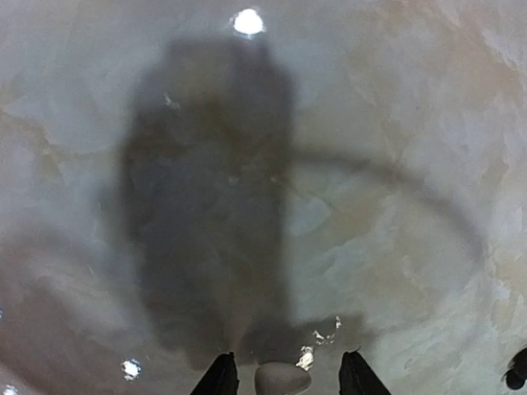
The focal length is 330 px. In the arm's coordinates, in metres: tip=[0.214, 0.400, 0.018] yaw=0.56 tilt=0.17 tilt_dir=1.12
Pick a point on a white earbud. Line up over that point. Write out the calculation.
White earbud: pixel (283, 383)
Where the gripper would land: (284, 352)
Error right in the picture ≈ -0.001 m
Error up in the picture ≈ -0.010 m
Picture right, in the arm's axes = (cos(yaw), sin(yaw)) = (cos(0.56), sin(0.56)) = (0.847, 0.531)
Picture up, in the arm's axes = (-sin(yaw), cos(yaw)) = (-0.531, 0.847)
Move = error right · picture right + error up · picture up = -0.001 · (0.847, 0.531) + (-0.010) · (-0.531, 0.847) = (0.004, -0.009) m
Goal = tip + move = (0.214, 0.400) + (0.004, -0.009) = (0.218, 0.391) m
Distance to move = √(0.004² + (-0.009)²) = 0.010 m
Already lined up (within 0.02 m)? 0.010 < 0.02, so yes
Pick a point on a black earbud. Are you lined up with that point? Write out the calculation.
Black earbud: pixel (524, 366)
Where the gripper would land: (284, 352)
Error right in the picture ≈ 0.131 m
Error up in the picture ≈ -0.051 m
Picture right, in the arm's axes = (cos(yaw), sin(yaw)) = (cos(0.56), sin(0.56)) = (0.847, 0.531)
Picture up, in the arm's axes = (-sin(yaw), cos(yaw)) = (-0.531, 0.847)
Move = error right · picture right + error up · picture up = 0.131 · (0.847, 0.531) + (-0.051) · (-0.531, 0.847) = (0.138, 0.026) m
Goal = tip + move = (0.214, 0.400) + (0.138, 0.026) = (0.352, 0.426) m
Distance to move = √(0.138² + 0.026²) = 0.140 m
Lined up (within 0.02 m)? 0.140 ≥ 0.02, so no
